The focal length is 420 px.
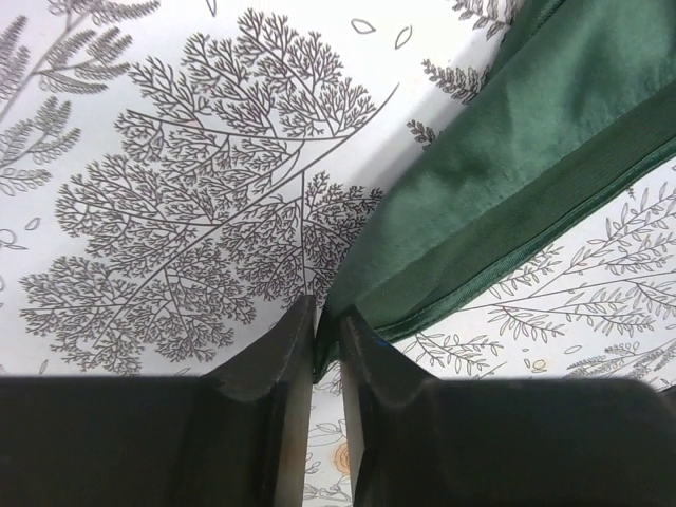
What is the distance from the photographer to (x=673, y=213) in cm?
15.9

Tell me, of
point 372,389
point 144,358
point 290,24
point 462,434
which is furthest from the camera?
point 144,358

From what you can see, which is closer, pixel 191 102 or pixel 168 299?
pixel 191 102

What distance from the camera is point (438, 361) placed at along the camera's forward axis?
18.7 centimetres

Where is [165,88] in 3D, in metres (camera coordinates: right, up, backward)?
(-0.048, 0.049, -0.119)

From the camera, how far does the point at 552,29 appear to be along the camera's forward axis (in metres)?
0.115

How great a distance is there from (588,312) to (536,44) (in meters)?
0.120

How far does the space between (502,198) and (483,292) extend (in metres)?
0.046

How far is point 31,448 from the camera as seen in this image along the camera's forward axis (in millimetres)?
30

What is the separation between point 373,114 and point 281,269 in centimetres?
6.4

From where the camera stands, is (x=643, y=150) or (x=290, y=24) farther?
(x=643, y=150)

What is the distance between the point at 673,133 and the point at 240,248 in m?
0.153

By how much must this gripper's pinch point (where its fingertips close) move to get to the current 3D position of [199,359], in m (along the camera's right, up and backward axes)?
(-0.053, -0.025, -0.024)

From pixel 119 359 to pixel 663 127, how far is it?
8.53 inches

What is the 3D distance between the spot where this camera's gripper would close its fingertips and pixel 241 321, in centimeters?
3.8

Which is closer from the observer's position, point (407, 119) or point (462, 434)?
point (462, 434)

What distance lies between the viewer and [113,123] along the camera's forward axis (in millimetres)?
122

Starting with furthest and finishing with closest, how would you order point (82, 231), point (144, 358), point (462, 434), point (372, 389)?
1. point (144, 358)
2. point (82, 231)
3. point (372, 389)
4. point (462, 434)

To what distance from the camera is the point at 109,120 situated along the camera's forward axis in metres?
0.122

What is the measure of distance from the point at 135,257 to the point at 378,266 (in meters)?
0.085

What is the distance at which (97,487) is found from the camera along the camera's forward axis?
0.029m

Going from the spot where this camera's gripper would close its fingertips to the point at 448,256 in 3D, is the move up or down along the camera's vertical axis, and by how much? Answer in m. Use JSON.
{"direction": "up", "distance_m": 0.018}

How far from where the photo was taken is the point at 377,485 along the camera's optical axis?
0.211ft

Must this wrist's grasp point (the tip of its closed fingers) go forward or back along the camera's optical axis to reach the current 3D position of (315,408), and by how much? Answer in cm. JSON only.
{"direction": "forward", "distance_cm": 4.6}

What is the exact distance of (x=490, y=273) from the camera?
15.9 cm

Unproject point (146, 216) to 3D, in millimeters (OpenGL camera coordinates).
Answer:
(-61, 14, -138)

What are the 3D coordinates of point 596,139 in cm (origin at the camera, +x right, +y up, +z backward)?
(8.6, 3.8, -13.2)
